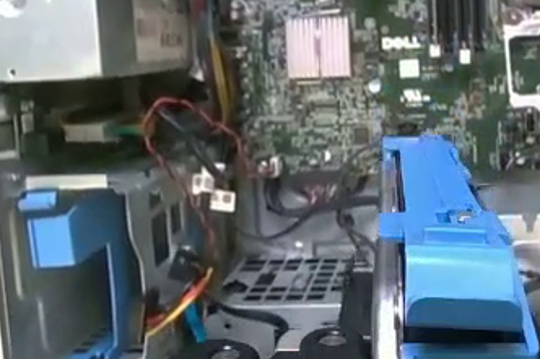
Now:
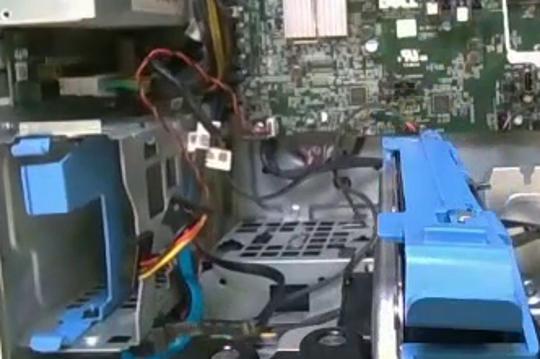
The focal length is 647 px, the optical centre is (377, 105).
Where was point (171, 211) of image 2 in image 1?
[177, 265]
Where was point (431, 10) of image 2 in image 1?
[434, 52]
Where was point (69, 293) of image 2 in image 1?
[74, 337]
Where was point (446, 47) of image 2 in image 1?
[449, 88]
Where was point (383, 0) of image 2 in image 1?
[385, 41]
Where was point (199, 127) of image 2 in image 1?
[203, 170]
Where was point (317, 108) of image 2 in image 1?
[321, 147]
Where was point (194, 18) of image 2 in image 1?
[198, 59]
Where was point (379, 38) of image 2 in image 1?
[382, 78]
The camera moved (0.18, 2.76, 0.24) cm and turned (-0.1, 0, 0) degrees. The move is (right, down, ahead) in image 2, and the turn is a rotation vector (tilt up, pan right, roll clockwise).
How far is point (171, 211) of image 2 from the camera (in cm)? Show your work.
Match in image 1: (177, 265)
Lens distortion: small
Corrected for the turn = (177, 265) rotated by (0.1, 0, 0) degrees = (177, 264)
Disparity in y = 264 - 211 = 53 px
Pixels from centre = 264 - 105 = 159 px
Depth = (focal length × move down - pixels from centre × move ahead) / disparity = (647 × 2.76 - 159 × 0.24) / 53 = (1785.72 - 38.16) / 53 = 1747.56 / 53 = 33.0 cm
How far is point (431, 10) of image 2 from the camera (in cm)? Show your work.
Match in image 1: (434, 52)
Lens distortion: small
Corrected for the turn = (434, 52) rotated by (0.1, 0, 0) degrees = (434, 51)
Disparity in y = 51 - 10 = 41 px
Pixels from centre = 51 - 105 = -54 px
Depth = (focal length × move down - pixels from centre × move ahead) / disparity = (647 × 2.76 - (-54) × 0.24) / 41 = (1785.72 - (-12.96)) / 41 = 1798.68 / 41 = 43.9 cm
